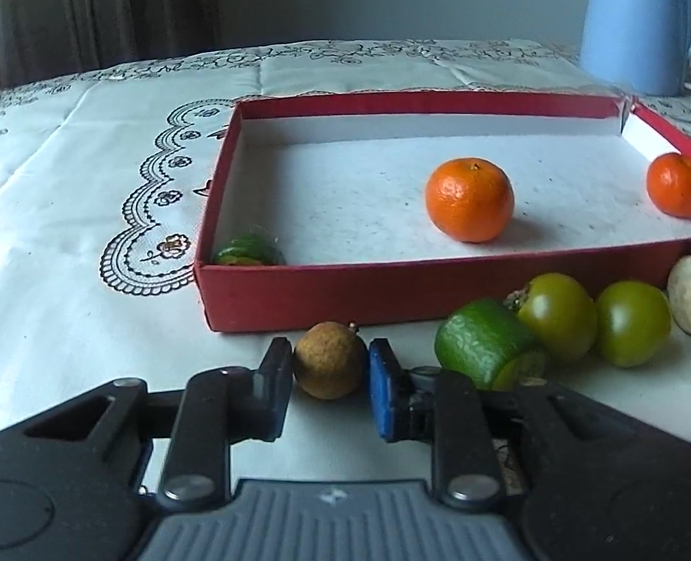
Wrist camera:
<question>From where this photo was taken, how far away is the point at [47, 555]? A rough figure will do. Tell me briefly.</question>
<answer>It's about 4 centimeters away.</answer>
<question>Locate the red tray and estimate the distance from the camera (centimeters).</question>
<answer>[477, 284], 18 centimeters</answer>
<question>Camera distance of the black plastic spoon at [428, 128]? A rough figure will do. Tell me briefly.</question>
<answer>I can't see the black plastic spoon here.</answer>
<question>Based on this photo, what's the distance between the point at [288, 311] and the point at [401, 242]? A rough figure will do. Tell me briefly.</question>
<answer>Roughly 8 centimeters in a straight line.</answer>
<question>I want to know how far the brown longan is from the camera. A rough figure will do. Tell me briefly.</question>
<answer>Maybe 15 centimeters.</answer>
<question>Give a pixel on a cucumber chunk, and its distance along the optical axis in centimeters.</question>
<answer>[487, 350], 15 centimeters</answer>
